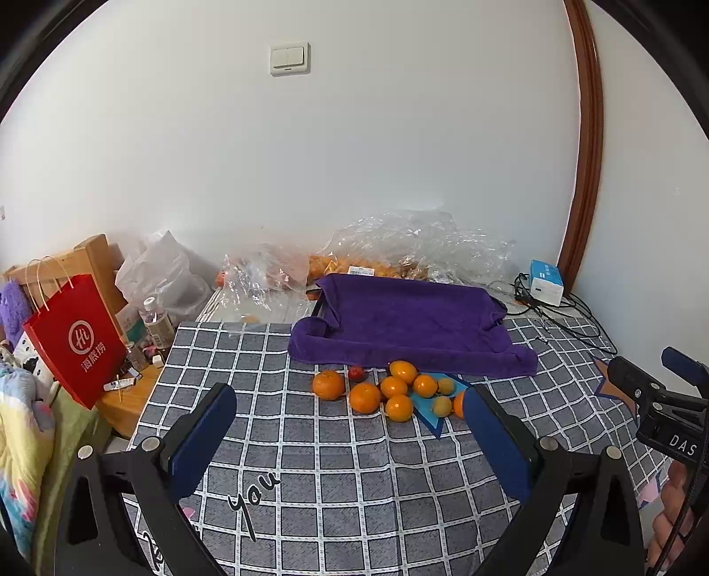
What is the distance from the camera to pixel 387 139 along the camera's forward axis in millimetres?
522

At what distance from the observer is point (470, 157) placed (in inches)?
20.99

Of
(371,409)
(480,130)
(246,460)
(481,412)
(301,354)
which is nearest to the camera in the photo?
(481,412)

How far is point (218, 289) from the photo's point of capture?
22.01 inches

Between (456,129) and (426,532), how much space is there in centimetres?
72.4

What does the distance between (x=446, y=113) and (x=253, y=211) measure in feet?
1.701

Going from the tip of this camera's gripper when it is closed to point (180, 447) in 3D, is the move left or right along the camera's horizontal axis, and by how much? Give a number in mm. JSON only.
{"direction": "left", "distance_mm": 51}

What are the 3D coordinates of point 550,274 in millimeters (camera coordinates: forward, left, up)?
(550, -506, 84)

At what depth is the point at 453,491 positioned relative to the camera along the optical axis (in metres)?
0.229

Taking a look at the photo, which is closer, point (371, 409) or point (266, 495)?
point (266, 495)

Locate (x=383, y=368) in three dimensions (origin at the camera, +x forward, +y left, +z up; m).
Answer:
(0.388, -0.047, -0.088)

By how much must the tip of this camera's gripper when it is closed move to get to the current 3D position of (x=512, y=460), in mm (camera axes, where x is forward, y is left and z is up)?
(-67, -50, -12)

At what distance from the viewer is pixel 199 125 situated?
1.564ft

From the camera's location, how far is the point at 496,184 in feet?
1.845

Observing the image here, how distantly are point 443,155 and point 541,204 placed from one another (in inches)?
12.66

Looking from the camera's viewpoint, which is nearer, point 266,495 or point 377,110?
point 266,495

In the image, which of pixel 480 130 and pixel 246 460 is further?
pixel 480 130

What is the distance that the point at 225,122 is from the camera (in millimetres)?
483

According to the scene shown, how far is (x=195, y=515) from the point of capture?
0.189 metres

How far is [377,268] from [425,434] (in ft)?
1.221

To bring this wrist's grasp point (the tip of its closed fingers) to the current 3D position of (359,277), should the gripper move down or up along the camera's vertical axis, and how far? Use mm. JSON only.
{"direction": "up", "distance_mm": 96}

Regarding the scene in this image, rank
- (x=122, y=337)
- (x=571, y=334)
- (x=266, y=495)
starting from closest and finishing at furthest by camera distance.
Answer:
(x=266, y=495) → (x=571, y=334) → (x=122, y=337)

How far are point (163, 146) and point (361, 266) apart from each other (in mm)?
617

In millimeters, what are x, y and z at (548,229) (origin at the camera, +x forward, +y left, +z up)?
(613, -573, 227)

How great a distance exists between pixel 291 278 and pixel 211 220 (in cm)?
32.3

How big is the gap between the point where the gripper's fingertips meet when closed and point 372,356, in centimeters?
25.4

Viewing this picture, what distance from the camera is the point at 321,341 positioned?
0.383 meters
